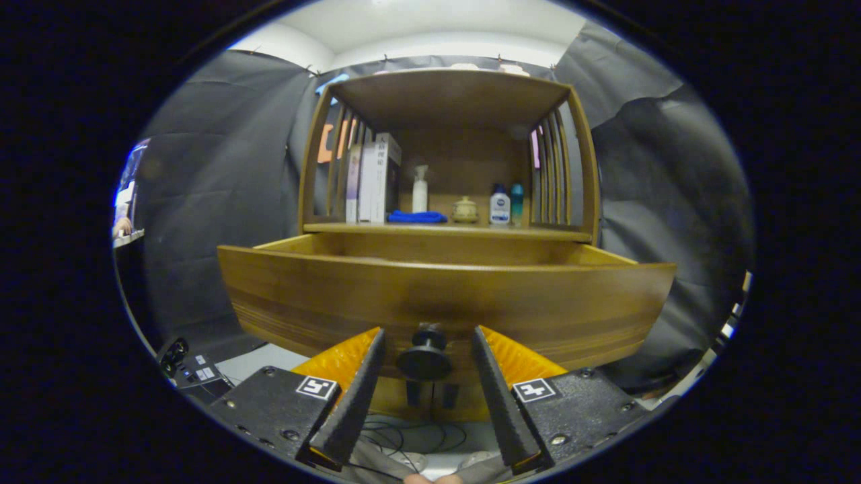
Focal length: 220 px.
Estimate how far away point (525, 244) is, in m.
0.361
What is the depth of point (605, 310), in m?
0.146
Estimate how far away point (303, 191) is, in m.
0.342
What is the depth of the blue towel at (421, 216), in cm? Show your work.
Actual size: about 14.6 cm
Edge pixels: (389, 215), (446, 218)
Size in pixels = sqrt((446 - 389)^2 + (218 - 215)^2) = 57 px
Distance from the camera = focal length * actual size / size in pixels = 220 * 14.6 / 57 = 56.4 cm
